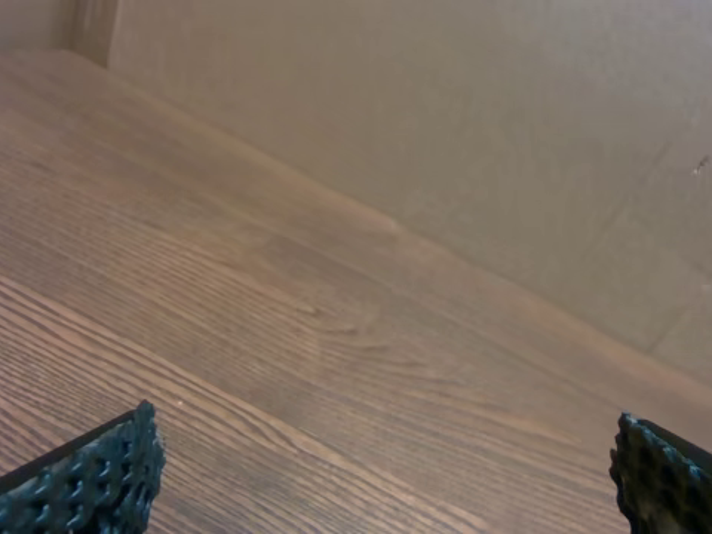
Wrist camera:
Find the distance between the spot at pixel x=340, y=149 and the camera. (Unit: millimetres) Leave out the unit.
616
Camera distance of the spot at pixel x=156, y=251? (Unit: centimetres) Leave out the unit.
39.5
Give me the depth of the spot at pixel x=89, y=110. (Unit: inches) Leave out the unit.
21.6
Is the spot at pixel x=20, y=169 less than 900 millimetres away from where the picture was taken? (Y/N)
Y
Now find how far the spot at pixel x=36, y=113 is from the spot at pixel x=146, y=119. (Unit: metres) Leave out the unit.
0.112
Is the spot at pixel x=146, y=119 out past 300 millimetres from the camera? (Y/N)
Y
